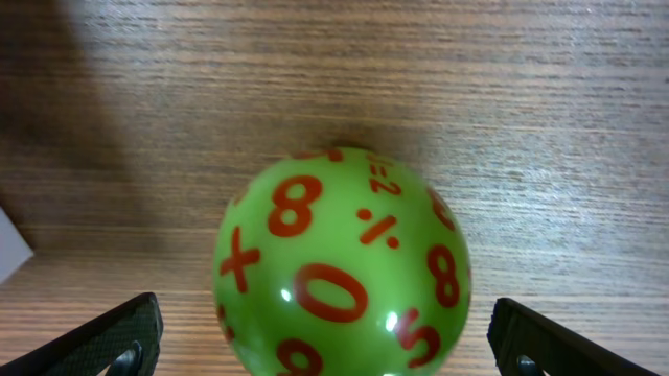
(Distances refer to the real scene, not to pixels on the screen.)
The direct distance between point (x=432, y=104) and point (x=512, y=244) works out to 68mm.
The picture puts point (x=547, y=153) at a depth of 110mm.
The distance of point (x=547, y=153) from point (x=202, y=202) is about 119mm.
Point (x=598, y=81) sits 97mm from the camera.
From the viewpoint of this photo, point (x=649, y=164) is 111mm away.
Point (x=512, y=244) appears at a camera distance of 131mm.
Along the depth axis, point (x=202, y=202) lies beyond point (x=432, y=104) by 21mm.
